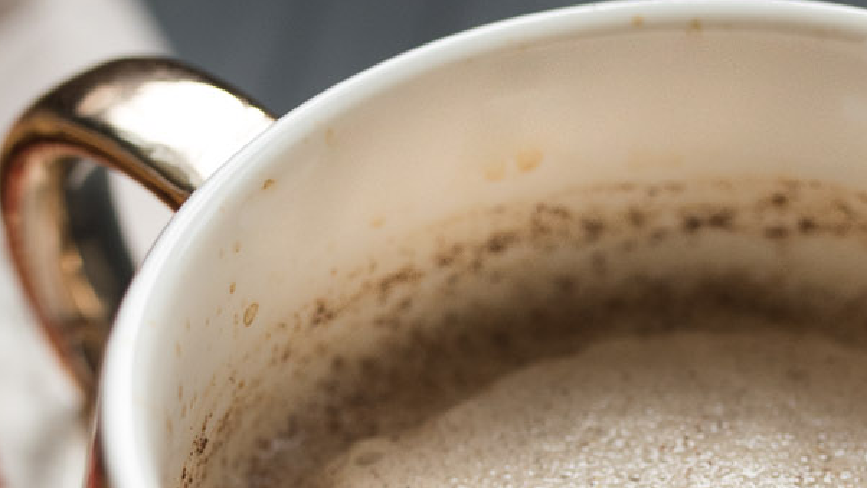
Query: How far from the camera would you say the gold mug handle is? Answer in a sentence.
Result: Its depth is about 0.310 metres.
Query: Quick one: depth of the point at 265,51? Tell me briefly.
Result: Maybe 0.416 metres.
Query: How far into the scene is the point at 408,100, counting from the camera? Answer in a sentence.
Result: It's roughly 0.292 metres from the lens.
